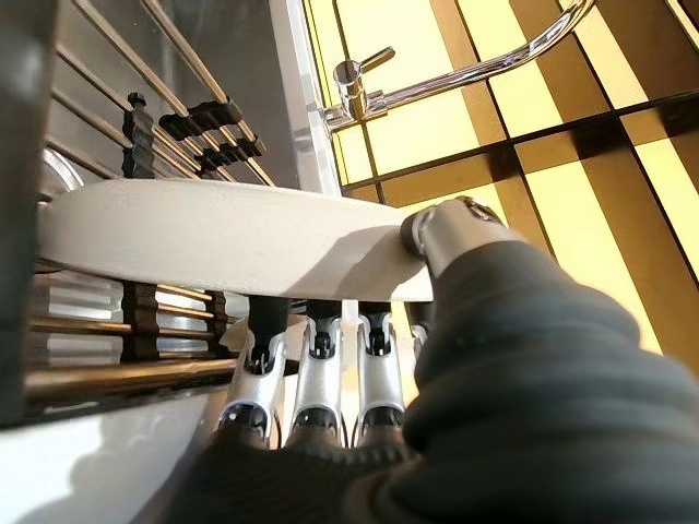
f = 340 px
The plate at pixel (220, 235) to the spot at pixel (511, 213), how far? 55.3 centimeters
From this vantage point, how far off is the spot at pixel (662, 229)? 48.5 centimeters
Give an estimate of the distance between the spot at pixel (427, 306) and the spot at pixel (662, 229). 56.7 centimeters
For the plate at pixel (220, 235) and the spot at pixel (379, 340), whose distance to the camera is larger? the spot at pixel (379, 340)
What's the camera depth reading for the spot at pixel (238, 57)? 54.9 centimeters
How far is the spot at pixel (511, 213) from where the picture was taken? 55.1 centimeters
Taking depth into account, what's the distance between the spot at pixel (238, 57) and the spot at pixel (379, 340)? 58.9 centimeters
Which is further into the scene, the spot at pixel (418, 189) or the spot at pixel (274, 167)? the spot at pixel (418, 189)
